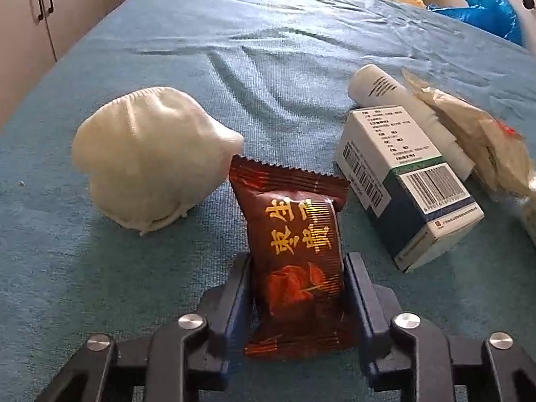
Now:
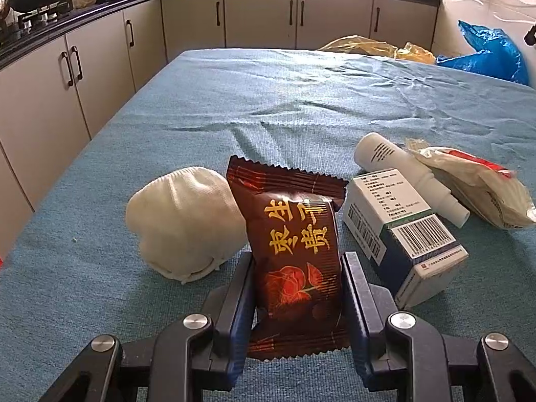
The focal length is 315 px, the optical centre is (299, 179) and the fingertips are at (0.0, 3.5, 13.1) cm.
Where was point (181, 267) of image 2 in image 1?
[141, 214]
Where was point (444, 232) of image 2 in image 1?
[457, 184]
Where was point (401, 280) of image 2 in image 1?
[409, 236]
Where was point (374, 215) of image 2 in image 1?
[378, 156]
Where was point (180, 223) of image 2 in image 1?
[139, 157]
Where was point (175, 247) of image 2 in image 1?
[133, 188]
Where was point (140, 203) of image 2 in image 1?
[91, 132]
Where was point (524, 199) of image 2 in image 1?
[524, 161]
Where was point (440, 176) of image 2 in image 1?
[443, 120]
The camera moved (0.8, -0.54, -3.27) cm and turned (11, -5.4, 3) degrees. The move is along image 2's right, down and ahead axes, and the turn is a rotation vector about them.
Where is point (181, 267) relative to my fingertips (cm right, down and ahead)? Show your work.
Match in image 1: (141, 214)
Lens distortion: too large to triangulate
Depth by eye: about 14.8 cm
Right of the camera: about -6.0 cm
Down from the camera: about 4.5 cm
Offset = (right, down, depth) - fingertips = (-6.0, 4.5, 14.8) - (0.0, 3.5, 13.1) = (-6.0, 1.0, 1.7) cm
Between the fingers? no
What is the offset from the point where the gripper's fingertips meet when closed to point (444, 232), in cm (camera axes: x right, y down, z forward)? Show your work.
Match in image 1: (457, 184)
Lens distortion: noticeable, but triangulation still works here
Without the rotation = (457, 184) rotated by (-11, 5.4, -3) degrees = (502, 238)
Shift in x = 502 - 444 = 58 px
Pixels from centre = 502 - 299 = 203 px
Depth = (focal length * move right - pixels from centre * move ahead) / shift = (315 * 0.8 - 203 * (-3.27)) / 58 = (252 - (-663.81)) / 58 = 915.81 / 58 = 15.8 cm
Right of the camera: about 8.0 cm
Down from the camera: about 2.9 cm
Offset = (right, down, depth) - fingertips = (8.0, 2.9, 15.8) - (0.0, 3.5, 13.1) = (8.0, -0.6, 2.7) cm
Between the fingers? no
